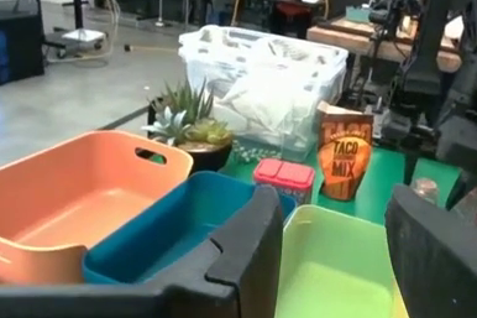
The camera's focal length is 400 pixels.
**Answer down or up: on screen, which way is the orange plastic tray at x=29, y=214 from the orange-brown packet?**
down

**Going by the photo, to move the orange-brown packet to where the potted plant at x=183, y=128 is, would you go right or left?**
left

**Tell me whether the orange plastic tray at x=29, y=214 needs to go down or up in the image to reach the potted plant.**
up

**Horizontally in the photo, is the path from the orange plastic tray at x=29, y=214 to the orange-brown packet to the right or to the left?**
right

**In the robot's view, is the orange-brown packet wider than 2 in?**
yes

